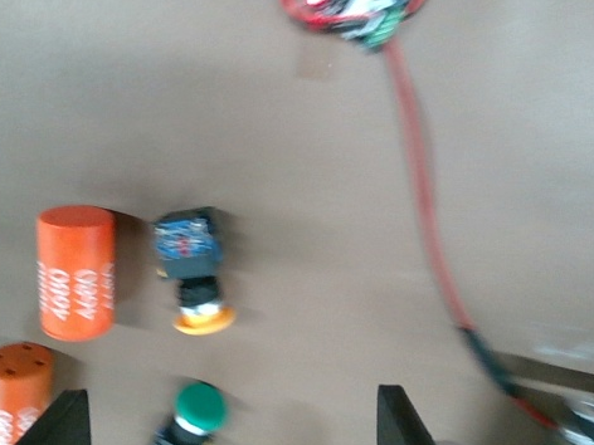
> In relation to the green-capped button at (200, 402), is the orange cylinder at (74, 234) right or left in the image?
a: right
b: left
b
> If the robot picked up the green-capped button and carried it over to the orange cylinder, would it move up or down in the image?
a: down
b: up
b
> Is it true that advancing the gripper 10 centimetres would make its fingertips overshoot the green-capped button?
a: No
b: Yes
a
